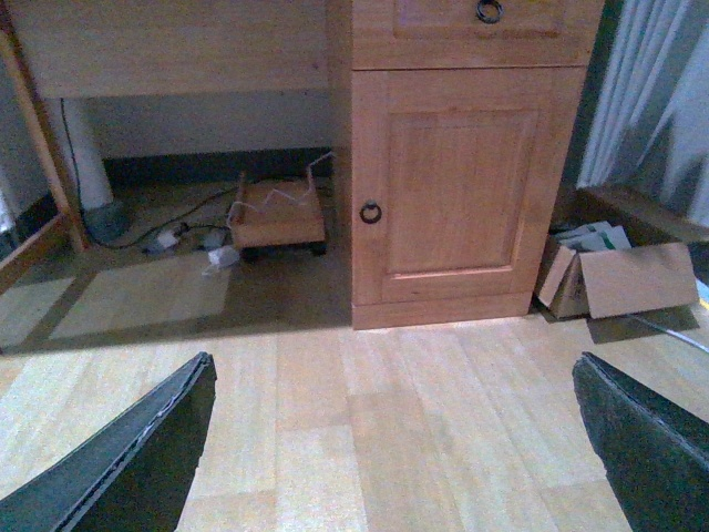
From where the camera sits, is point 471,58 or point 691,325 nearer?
point 471,58

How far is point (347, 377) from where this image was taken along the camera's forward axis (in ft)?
2.825

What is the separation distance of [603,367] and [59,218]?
1522 millimetres

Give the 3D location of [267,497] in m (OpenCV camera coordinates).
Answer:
(-0.130, 0.336, 0.652)

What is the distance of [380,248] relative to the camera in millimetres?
903

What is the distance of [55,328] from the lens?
0.993 meters

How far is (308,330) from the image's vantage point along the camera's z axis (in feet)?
3.209

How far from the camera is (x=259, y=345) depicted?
3.089ft

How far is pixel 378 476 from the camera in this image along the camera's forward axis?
2.231 feet

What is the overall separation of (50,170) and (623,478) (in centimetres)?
148.5

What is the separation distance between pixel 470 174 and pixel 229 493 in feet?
2.252

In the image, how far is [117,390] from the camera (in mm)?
832

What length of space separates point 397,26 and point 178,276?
818 mm

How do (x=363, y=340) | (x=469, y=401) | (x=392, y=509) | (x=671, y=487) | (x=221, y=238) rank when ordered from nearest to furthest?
(x=671, y=487) → (x=392, y=509) → (x=469, y=401) → (x=363, y=340) → (x=221, y=238)

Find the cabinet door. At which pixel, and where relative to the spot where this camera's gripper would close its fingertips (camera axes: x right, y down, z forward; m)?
[460,178], offset (0.195, -0.200, 0.747)

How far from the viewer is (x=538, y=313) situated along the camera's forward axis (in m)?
1.019

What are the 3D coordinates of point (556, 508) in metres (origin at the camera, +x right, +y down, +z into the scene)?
(0.294, 0.345, 0.637)

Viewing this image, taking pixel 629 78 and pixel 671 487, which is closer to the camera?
pixel 671 487
